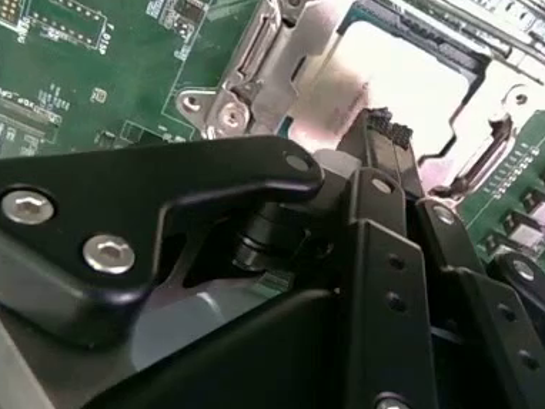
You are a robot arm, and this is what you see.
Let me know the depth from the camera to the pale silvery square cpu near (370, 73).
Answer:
Approximately 15.1 centimetres
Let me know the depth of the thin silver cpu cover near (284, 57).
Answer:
Approximately 15.3 centimetres
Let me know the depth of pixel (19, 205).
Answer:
Approximately 7.7 centimetres
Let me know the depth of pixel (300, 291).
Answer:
Approximately 9.1 centimetres
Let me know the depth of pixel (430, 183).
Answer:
Approximately 17.0 centimetres
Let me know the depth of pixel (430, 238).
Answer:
Approximately 11.5 centimetres
